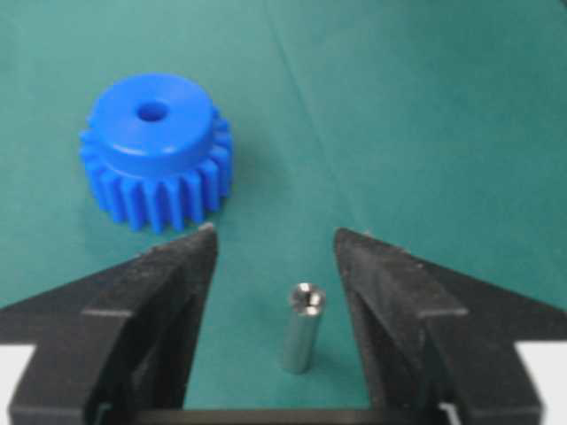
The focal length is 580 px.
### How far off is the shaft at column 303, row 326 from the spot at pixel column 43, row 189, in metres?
0.147 metres.

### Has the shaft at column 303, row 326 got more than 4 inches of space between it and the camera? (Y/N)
Y.

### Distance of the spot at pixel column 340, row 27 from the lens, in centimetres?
35.5 centimetres.

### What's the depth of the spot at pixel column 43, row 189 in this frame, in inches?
10.4 inches.

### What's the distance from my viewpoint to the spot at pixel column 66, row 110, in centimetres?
29.6 centimetres.

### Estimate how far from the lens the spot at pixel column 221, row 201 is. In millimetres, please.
267 millimetres.

